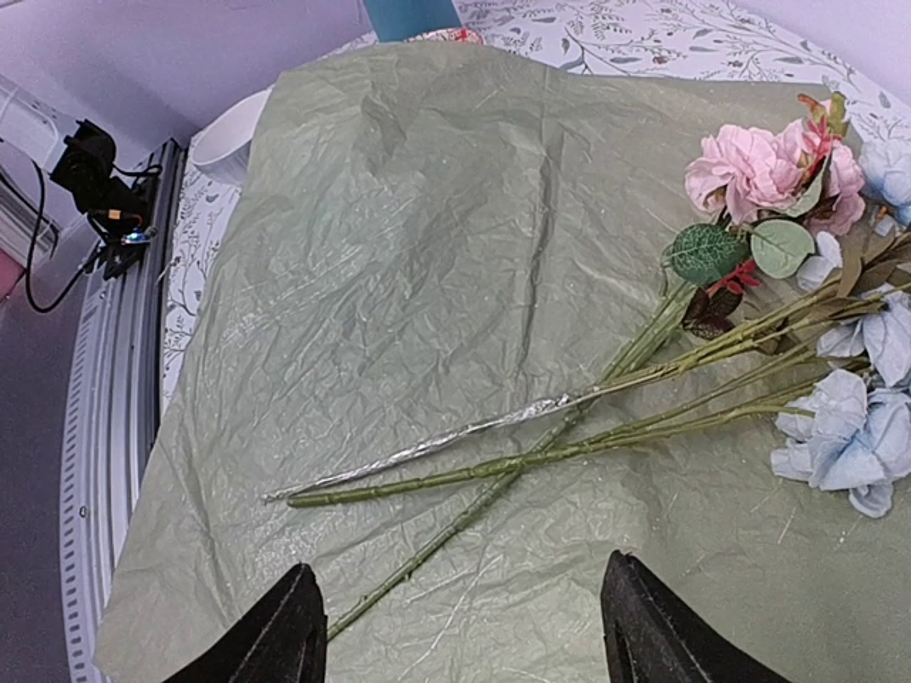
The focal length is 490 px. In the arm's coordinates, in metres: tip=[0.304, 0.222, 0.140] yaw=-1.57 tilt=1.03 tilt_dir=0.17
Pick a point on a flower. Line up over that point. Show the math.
Flower: pixel (851, 447)
Going straight down, the gripper lands at: (541, 597)
Gap right in the picture ≈ 0.146 m
Gap up in the picture ≈ 0.036 m
Picture right, in the arm's axes = (cos(yaw), sin(yaw)) = (cos(-1.57), sin(-1.57)) = (0.001, -1.000)
Picture up, in the arm's axes = (-sin(yaw), cos(yaw)) = (1.000, 0.001)
Move = gap right · picture right + gap up · picture up = 0.146 · (0.001, -1.000) + 0.036 · (1.000, 0.001) = (0.036, -0.146) m
New position = tip + move = (0.304, 0.222) + (0.036, -0.146) = (0.340, 0.076) m
Distance to move = √(0.036² + (-0.146)²) = 0.150 m
Lined up to begin with (within 0.02 m)? 0.150 ≥ 0.02, so no
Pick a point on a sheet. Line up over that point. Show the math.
Sheet: pixel (457, 216)
Going straight down, the gripper lands at: (541, 597)
Gap right in the picture ≈ -0.032 m
Gap up in the picture ≈ 0.231 m
Picture right, in the arm's axes = (cos(yaw), sin(yaw)) = (cos(-1.57), sin(-1.57)) = (0.001, -1.000)
Picture up, in the arm's axes = (-sin(yaw), cos(yaw)) = (1.000, 0.001)
Move = gap right · picture right + gap up · picture up = -0.032 · (0.001, -1.000) + 0.231 · (1.000, 0.001) = (0.231, 0.032) m
New position = tip + move = (0.304, 0.222) + (0.231, 0.032) = (0.535, 0.254) m
Distance to move = √(0.231² + 0.032²) = 0.233 m
Lined up to begin with (within 0.02 m)? 0.233 ≥ 0.02, so no
